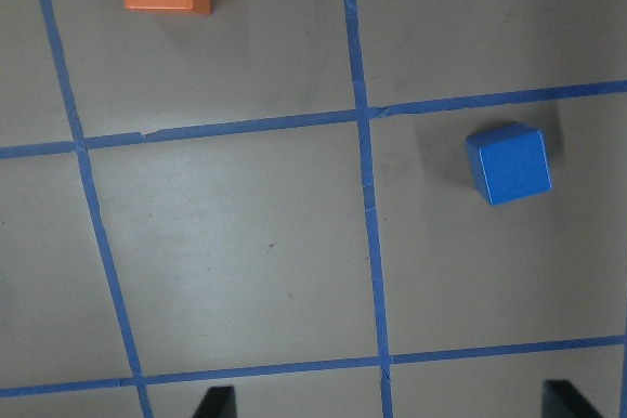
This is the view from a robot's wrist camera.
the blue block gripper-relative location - right: 0.11 m, up: 0.07 m and forward: 0.23 m
